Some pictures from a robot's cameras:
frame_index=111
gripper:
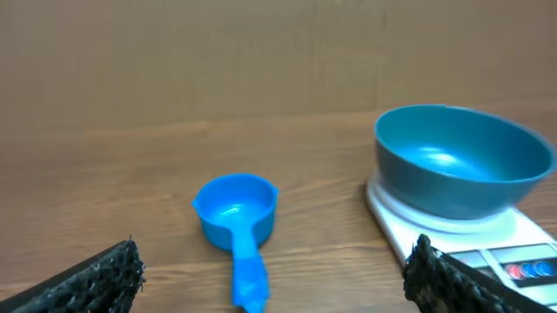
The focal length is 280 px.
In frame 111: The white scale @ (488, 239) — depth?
27.8 centimetres
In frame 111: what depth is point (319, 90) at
60.7 centimetres
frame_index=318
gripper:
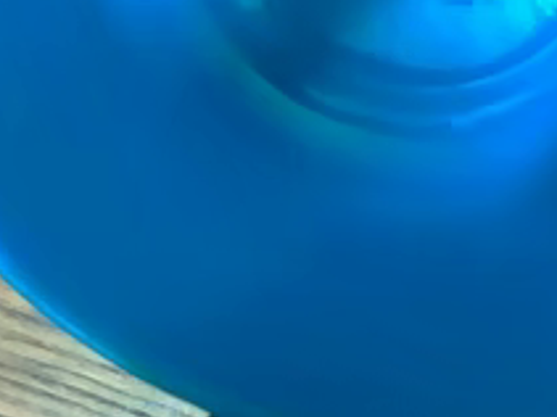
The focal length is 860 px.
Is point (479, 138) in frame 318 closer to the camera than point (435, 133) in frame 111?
yes
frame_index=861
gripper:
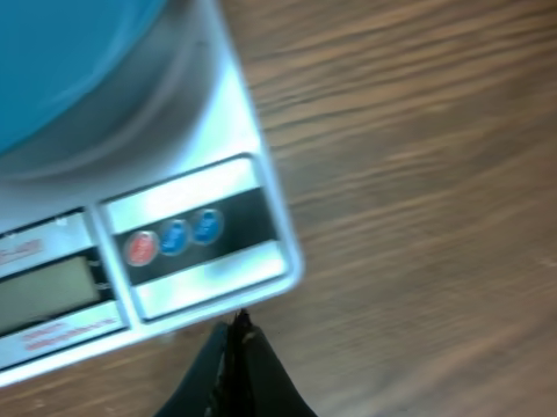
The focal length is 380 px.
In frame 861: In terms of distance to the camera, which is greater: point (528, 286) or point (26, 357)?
point (528, 286)
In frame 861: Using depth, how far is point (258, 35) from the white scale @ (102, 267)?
13.0 centimetres
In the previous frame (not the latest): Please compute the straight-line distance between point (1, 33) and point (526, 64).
5.8 centimetres
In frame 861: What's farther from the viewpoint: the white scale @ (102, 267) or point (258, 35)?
point (258, 35)
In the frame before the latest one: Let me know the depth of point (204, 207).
9.0 centimetres
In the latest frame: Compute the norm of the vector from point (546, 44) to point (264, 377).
21.6 centimetres
